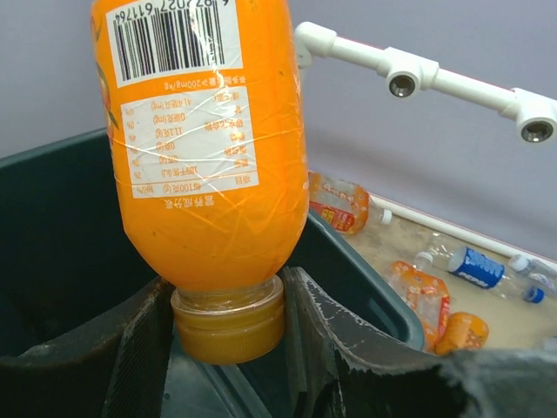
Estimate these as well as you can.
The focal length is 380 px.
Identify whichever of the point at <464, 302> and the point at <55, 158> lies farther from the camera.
The point at <464, 302>.
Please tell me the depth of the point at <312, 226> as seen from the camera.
0.321 meters.
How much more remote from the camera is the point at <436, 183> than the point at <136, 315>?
0.695 meters.
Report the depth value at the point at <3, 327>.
0.352 meters.
